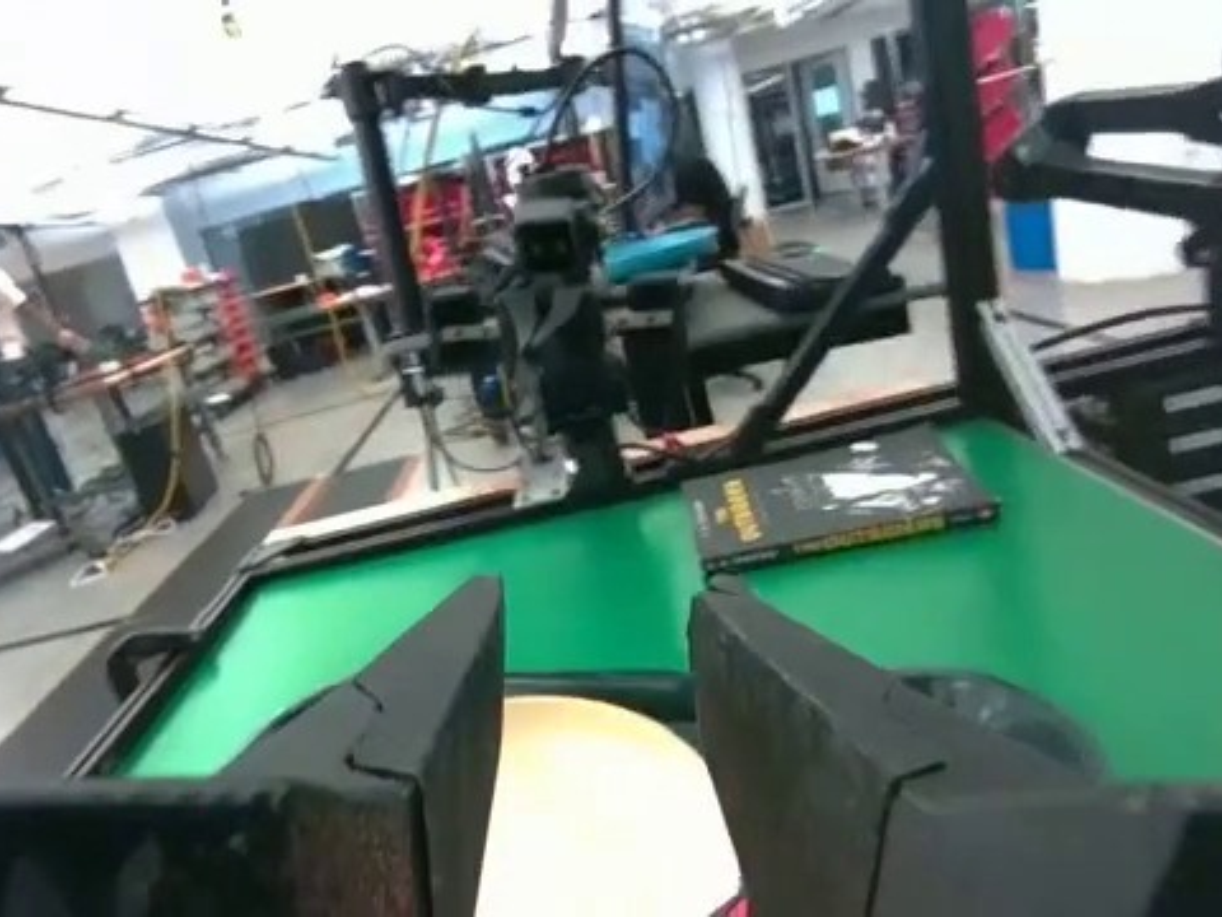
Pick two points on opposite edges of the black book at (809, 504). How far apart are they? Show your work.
True size ~ 22.3 cm
Endpoints: (696, 529), (967, 471)
Size in the image = sqrt((967 - 696)**2 + (529 - 471)**2) = 277 px
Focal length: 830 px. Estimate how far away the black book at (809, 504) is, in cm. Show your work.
Distance from the camera = focal length * true size / size in the image = 830 * 22.3 / 277 = 66.8 cm
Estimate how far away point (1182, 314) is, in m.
0.881
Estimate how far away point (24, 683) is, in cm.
329.2
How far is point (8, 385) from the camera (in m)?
4.936
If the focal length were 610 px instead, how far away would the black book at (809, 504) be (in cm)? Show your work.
Distance from the camera = focal length * true size / size in the image = 610 * 22.3 / 277 = 49.1 cm
